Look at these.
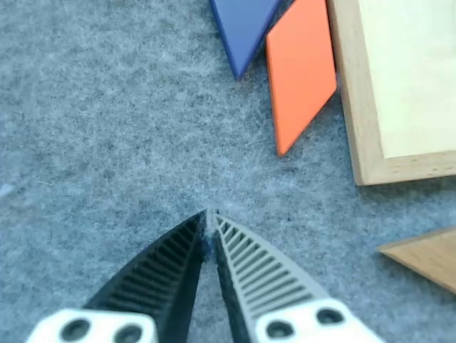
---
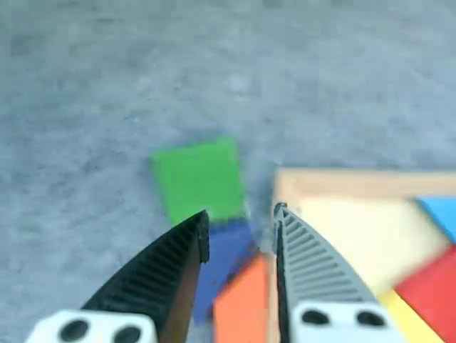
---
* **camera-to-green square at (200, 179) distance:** 138 millimetres
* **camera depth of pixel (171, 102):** 137 millimetres
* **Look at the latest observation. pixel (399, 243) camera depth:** 150 millimetres
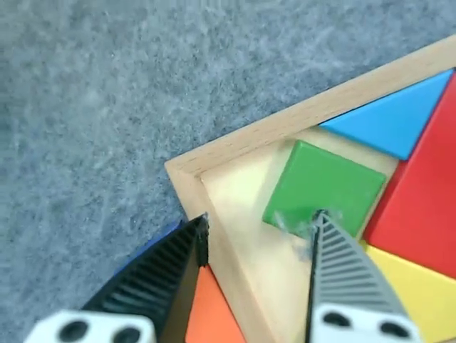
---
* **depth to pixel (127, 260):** 148 millimetres
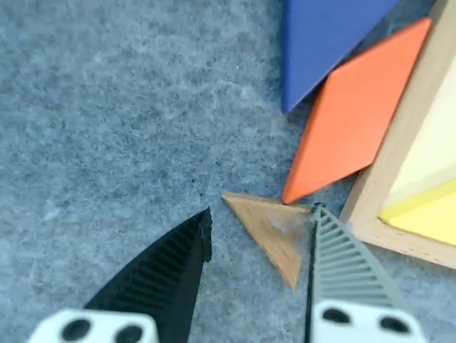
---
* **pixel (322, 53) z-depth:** 101 millimetres
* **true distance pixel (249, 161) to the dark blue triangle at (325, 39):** 48 millimetres
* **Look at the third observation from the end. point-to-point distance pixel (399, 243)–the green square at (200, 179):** 98 millimetres
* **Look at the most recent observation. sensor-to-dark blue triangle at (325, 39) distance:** 100 millimetres
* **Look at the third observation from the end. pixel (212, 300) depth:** 155 millimetres
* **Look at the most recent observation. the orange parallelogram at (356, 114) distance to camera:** 106 millimetres
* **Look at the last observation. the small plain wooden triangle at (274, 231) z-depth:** 127 millimetres
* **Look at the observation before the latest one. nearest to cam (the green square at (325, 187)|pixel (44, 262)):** The green square at (325, 187)
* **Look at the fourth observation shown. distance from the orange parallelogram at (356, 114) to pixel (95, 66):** 91 millimetres
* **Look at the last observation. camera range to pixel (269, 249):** 129 millimetres
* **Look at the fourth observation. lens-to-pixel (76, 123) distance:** 119 millimetres
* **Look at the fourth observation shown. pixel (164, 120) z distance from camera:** 118 millimetres
